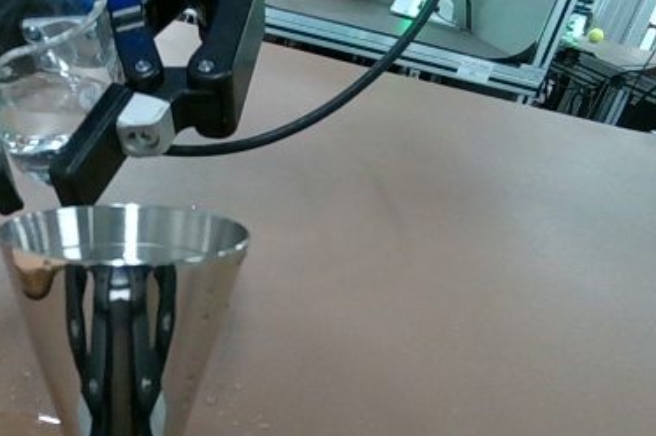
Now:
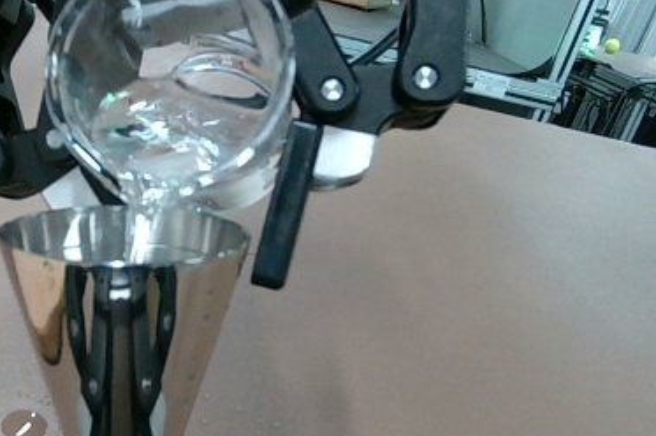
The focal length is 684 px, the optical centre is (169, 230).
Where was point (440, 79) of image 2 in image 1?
moved
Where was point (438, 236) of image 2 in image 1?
[414, 208]
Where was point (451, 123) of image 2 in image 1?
[432, 106]
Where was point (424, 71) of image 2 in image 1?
moved
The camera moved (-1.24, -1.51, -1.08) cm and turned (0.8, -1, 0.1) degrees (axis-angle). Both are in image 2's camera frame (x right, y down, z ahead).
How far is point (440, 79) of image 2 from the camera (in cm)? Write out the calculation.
In image 1: it moved, so can't triangulate
Estimated depth ≈ 16.4 cm
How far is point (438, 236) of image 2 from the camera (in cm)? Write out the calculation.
In image 1: (414, 208)
Lens distortion: small
With the camera's turn undone = (414, 208) rotated by (-0.8, 1, -0.1) degrees = (427, 217)
Shift in y = 217 - 236 = -19 px
Pixels from centre = 217 - 230 = -13 px
Depth = (focal length × move down - pixels from centre × move ahead) / shift = (684 × (-1.51) - (-13) × (-1.08)) / (-19) = (-1032.84 - 14.04) / (-19) = -1046.88 / (-19) = 55.1 cm
